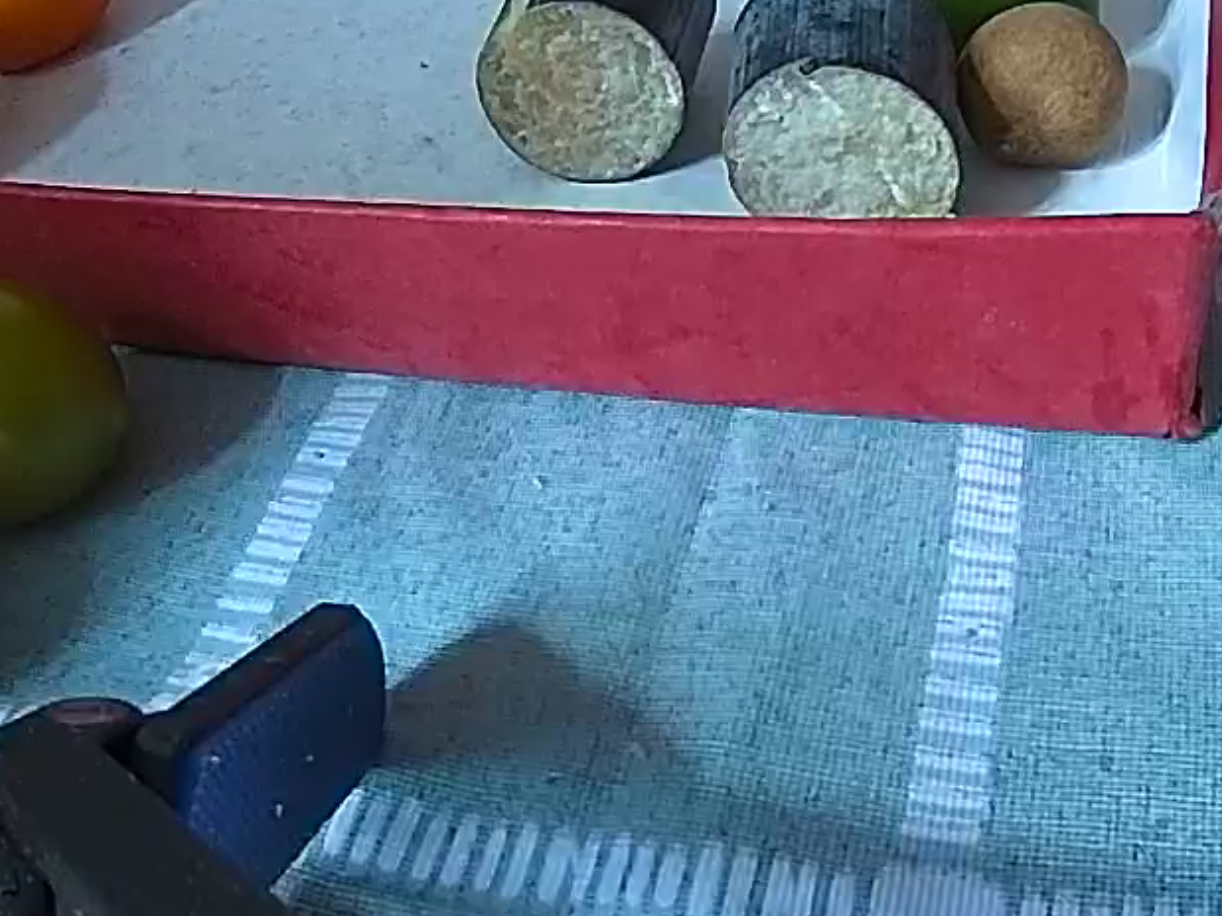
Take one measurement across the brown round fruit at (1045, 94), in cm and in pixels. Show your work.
Actual size ≈ 2.6 cm
Opposite edges: (1045, 2), (1045, 170)
Size in pixels = 170 - 2 = 168 px
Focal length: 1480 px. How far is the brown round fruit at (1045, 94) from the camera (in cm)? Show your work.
Depth = focal length · actual size / size in pixels = 1480 · 2.6 / 168 = 22.9 cm
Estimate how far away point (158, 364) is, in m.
0.207
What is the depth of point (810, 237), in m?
0.170
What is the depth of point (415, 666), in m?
0.163
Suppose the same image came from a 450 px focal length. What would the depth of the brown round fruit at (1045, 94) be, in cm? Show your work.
Depth = focal length · actual size / size in pixels = 450 · 2.6 / 168 = 7.0 cm
